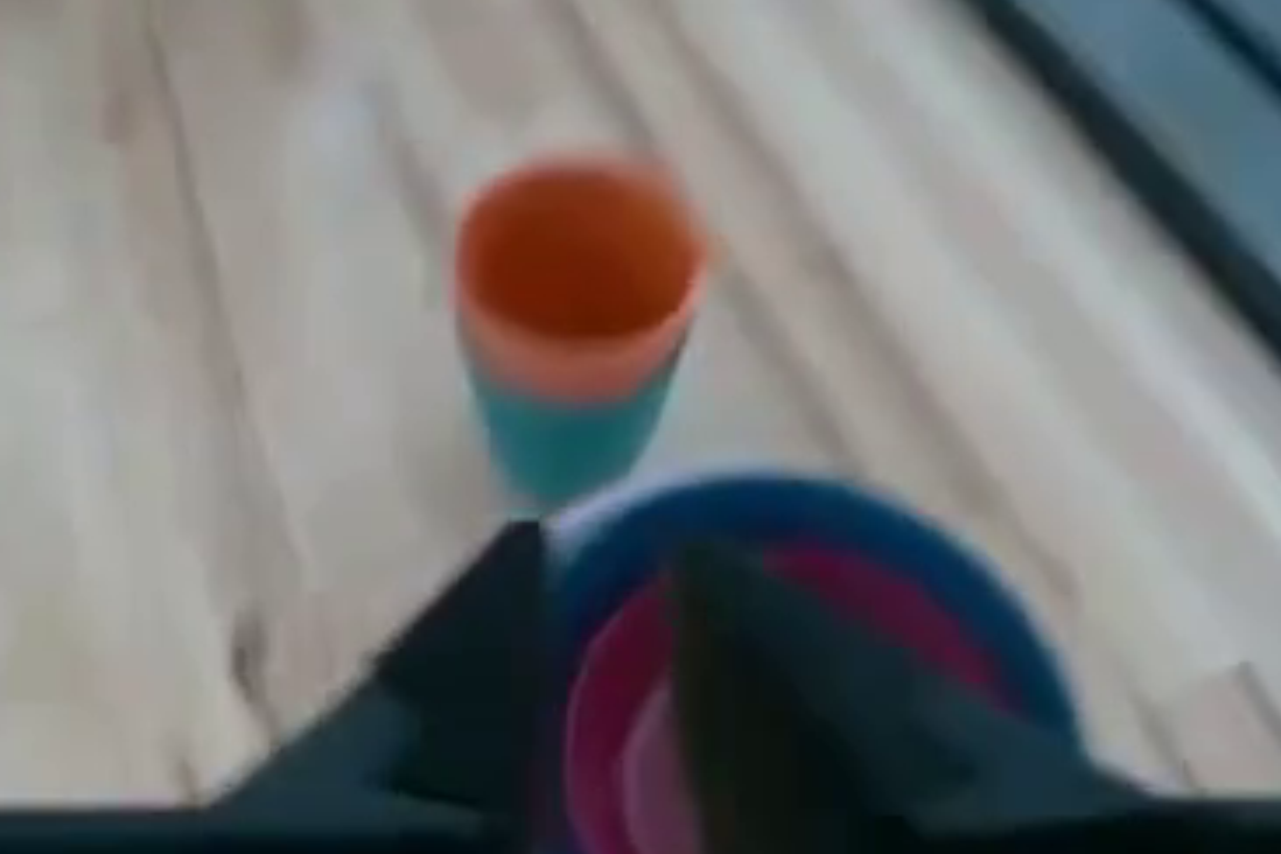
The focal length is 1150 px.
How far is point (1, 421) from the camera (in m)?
0.488
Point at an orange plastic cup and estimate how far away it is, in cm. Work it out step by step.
Position in the image: (575, 236)
Endpoints: (460, 329), (687, 329)
Size in pixels = 687 − 460 = 227 px
Real size ≈ 7.4 cm
Distance = focal length × real size / size in pixels = 1150 × 7.4 / 227 = 37.5 cm
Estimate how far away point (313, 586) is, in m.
0.443
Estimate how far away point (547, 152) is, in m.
0.563
